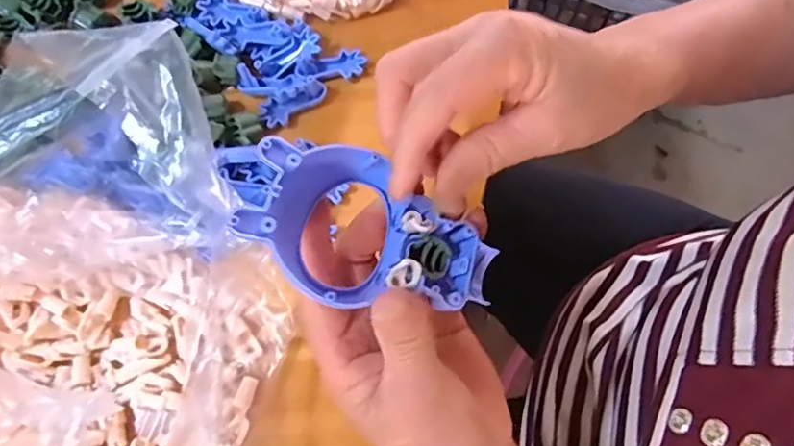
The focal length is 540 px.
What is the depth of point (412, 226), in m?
0.20
